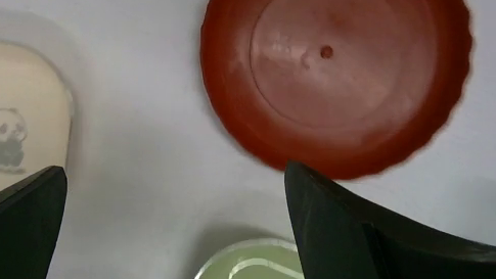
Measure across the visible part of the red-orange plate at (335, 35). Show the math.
Real size ≈ 18.1 cm
Opposite edges: (204, 22), (469, 67)
Size in pixels = √((469 - 204)² + (67 - 22)²) = 269 px
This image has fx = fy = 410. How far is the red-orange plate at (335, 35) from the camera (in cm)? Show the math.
Depth = focal length × real size / size in pixels = 410 × 18.1 / 269 = 27.6 cm
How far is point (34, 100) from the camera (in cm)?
29.6
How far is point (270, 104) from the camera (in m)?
0.284
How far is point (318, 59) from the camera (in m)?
0.280
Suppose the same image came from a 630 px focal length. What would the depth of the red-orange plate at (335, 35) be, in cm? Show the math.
Depth = focal length × real size / size in pixels = 630 × 18.1 / 269 = 42.4 cm
